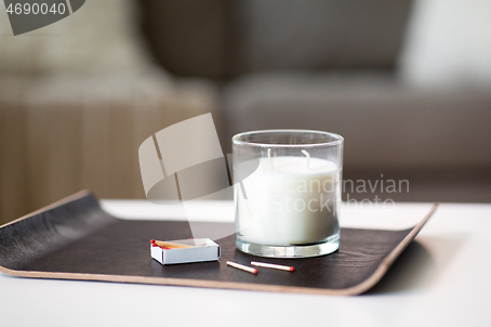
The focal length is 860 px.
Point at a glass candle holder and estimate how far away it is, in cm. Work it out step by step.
Position in the image: (288, 192)
Endpoints: (287, 130), (288, 257)
Apparent size = sqrt((288 - 287)^2 + (257 - 130)^2) = 127 px
Real size: about 11.5 cm
Distance = focal length * real size / apparent size = 860 * 11.5 / 127 = 77.9 cm
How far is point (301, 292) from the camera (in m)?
0.688
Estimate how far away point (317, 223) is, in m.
0.779
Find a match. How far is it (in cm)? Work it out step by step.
Position in the image: (170, 245)
Endpoints: (150, 243), (196, 246)
Apparent size = sqrt((196 - 150)^2 + (246 - 243)^2) = 46 px
Real size: about 4.1 cm
Distance = focal length * real size / apparent size = 860 * 4.1 / 46 = 76.7 cm
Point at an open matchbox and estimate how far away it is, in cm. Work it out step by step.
Position in the image: (187, 253)
Endpoints: (151, 254), (219, 249)
Apparent size = sqrt((219 - 151)^2 + (254 - 249)^2) = 68 px
Real size: about 5.9 cm
Distance = focal length * real size / apparent size = 860 * 5.9 / 68 = 74.6 cm
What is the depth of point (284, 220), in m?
0.769
